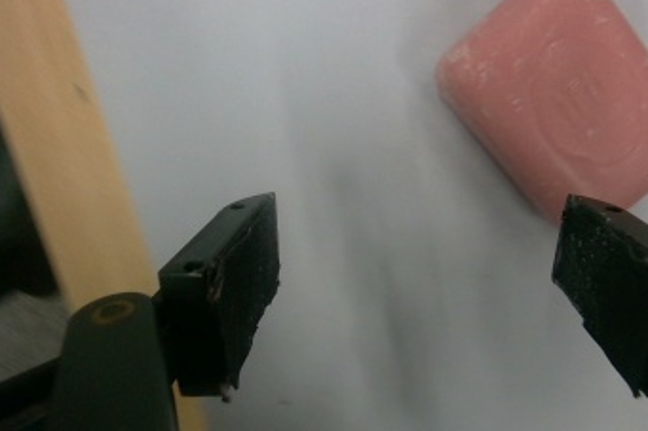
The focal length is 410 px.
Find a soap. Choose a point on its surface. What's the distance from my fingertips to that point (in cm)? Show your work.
Where the fingertips would meet: pixel (408, 226), depth: about 11.2 cm
Soap: pixel (571, 109), depth: about 12.7 cm
Forward = object depth - fingertip depth = 12.7 - 11.2 = 1.5 cm
Right of the fingertips: about 5.1 cm
Down from the fingertips: about -3.5 cm
Total distance = sqrt(forward^2 + right^2 + down^2) = sqrt(1.5^2 + 5.1^2 + (-3.5)^2) = 6.4 cm
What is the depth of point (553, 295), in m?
0.171
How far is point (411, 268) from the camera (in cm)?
16.4
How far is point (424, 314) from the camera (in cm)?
16.8
